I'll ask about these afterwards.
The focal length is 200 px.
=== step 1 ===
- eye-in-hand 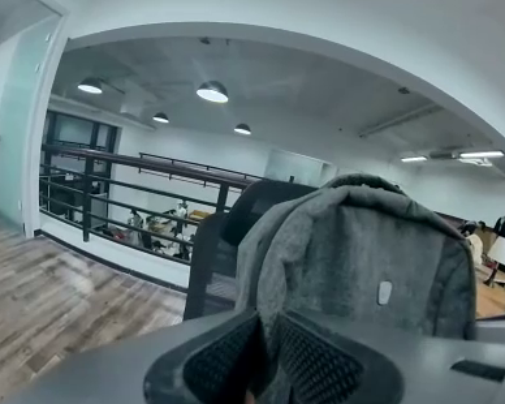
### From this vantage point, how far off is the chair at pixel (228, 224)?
I'd say 0.41 meters.

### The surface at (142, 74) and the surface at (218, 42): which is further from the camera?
My answer is the surface at (142, 74).

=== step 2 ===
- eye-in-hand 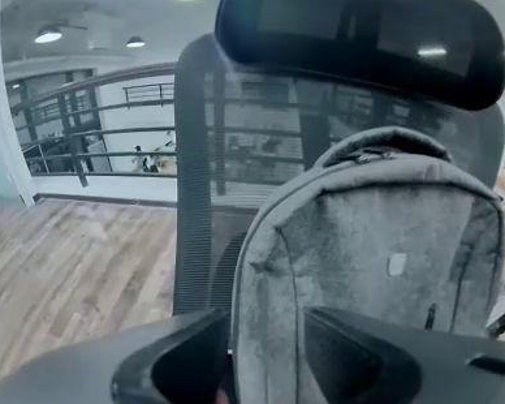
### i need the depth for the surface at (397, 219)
Roughly 0.12 meters.

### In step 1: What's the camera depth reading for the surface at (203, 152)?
Roughly 6.56 meters from the viewpoint.

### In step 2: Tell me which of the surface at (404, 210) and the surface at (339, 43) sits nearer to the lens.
The surface at (404, 210), by the look of it.

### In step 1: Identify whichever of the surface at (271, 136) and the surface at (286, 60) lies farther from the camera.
I'd go with the surface at (271, 136).

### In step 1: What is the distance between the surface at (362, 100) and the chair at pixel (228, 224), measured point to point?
Estimated: 4.67 meters.

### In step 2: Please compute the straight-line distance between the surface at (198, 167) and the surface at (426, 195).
About 0.25 meters.

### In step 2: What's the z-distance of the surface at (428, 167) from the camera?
The surface at (428, 167) sits about 0.12 meters away.

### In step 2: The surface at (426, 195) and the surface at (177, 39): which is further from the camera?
The surface at (177, 39) is farther.

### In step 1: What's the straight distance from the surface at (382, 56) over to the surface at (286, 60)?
Around 2.67 meters, point to point.

